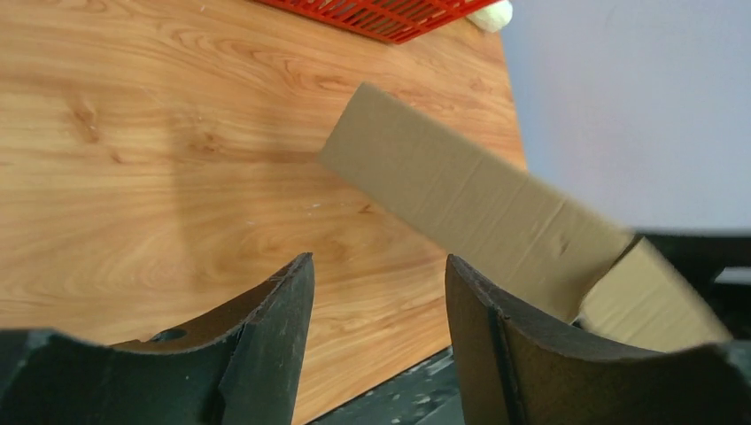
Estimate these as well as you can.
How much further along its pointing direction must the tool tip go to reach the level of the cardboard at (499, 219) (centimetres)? Looks like 5cm.
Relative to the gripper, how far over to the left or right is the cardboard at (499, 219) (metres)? About 0.07m to the right.
